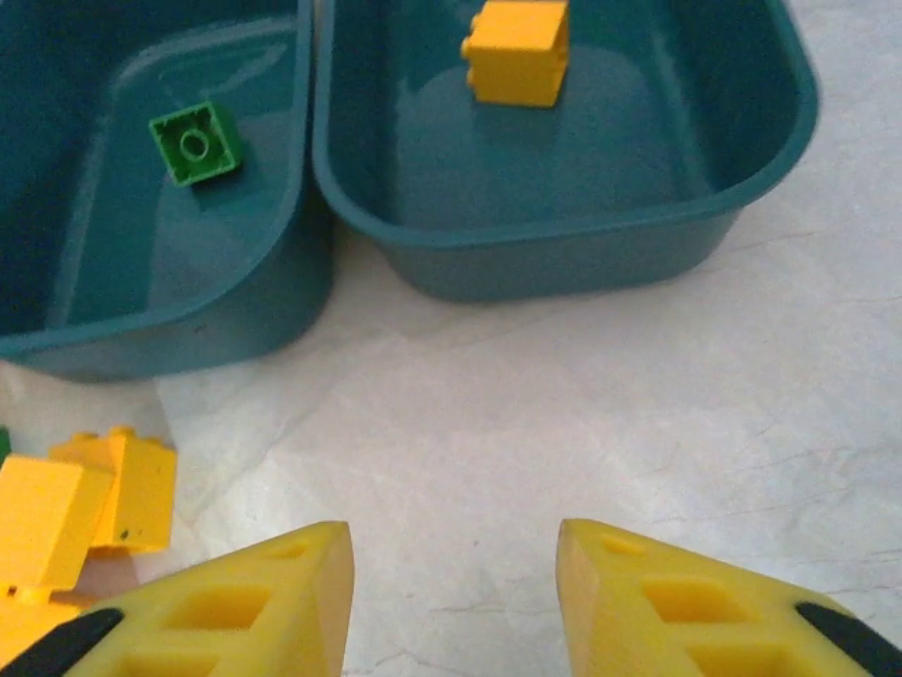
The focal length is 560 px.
(1) 10 cm forward along the gripper axis — would that still leave it short of the green brick at (x=195, y=141)? Write 1 for yes and 0 for no.
Solution: 1
(2) Sideways move to line up with the green brick at (x=195, y=141), please. (Unit: cm)
Solution: 13 cm left, more or less.
(3) In the wrist camera image, does the gripper need to move up or down to point straight at the green brick at (x=195, y=141)?
Solution: Go up to aim at the green brick at (x=195, y=141).
